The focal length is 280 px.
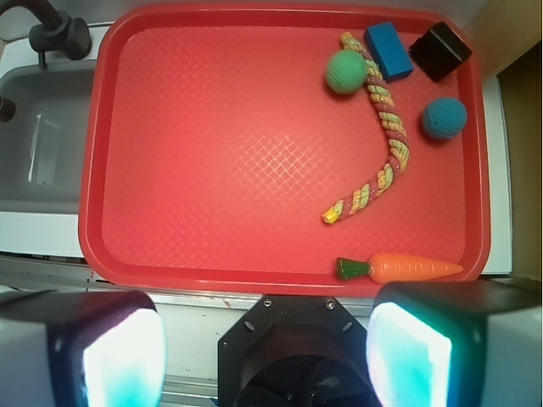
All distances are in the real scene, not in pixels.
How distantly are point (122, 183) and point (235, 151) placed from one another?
12.2 centimetres

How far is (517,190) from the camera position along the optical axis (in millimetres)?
276

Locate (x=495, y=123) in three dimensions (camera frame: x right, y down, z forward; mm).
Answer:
(266, -94, 290)

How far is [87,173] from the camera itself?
272mm

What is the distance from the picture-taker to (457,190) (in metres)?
0.282

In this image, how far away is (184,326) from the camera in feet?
0.896

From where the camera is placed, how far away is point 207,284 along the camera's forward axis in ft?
0.862

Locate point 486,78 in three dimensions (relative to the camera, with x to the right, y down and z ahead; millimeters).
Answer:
(246, -139, 275)

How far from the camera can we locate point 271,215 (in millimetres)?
282

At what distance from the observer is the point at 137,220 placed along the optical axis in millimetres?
282

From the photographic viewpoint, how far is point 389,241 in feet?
0.913

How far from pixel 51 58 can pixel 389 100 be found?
1.262 feet

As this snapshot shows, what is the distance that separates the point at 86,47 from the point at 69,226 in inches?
7.97

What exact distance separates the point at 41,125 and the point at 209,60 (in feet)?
0.669

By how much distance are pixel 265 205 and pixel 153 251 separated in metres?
0.121

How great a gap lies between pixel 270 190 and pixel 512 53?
26.5 centimetres

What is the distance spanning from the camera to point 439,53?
0.859 feet

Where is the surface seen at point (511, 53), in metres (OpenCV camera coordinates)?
(0.238, -0.145, 0.230)
